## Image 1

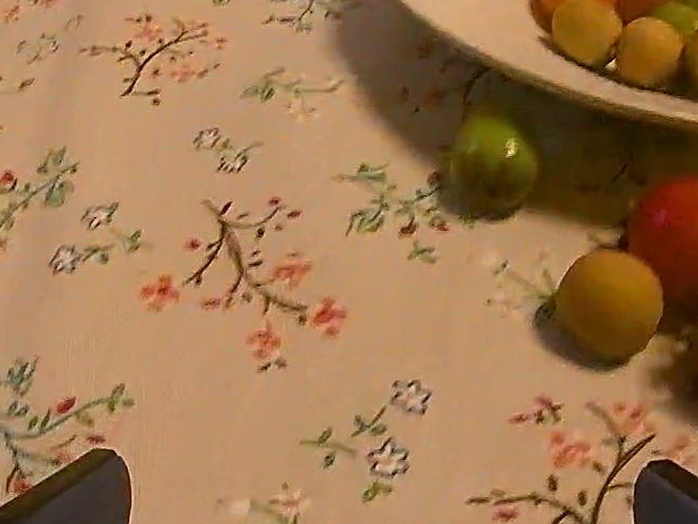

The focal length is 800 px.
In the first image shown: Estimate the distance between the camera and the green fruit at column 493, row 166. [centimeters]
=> 22.2
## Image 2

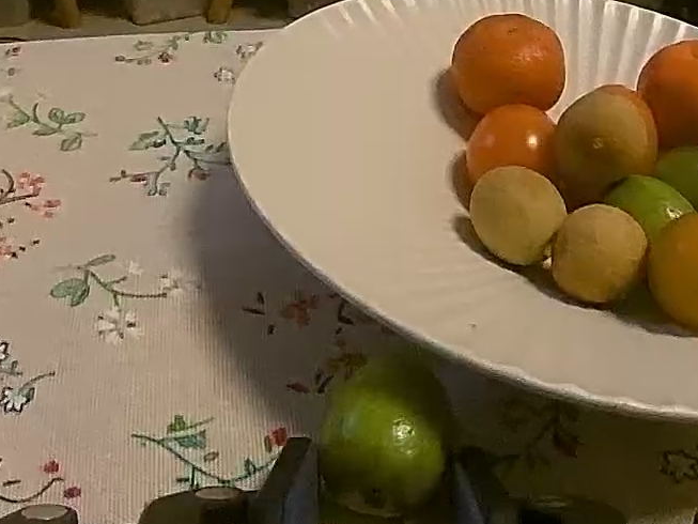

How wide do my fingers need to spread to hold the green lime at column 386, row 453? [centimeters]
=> 2.5
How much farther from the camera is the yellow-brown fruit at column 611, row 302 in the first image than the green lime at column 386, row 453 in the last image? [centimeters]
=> 4.3
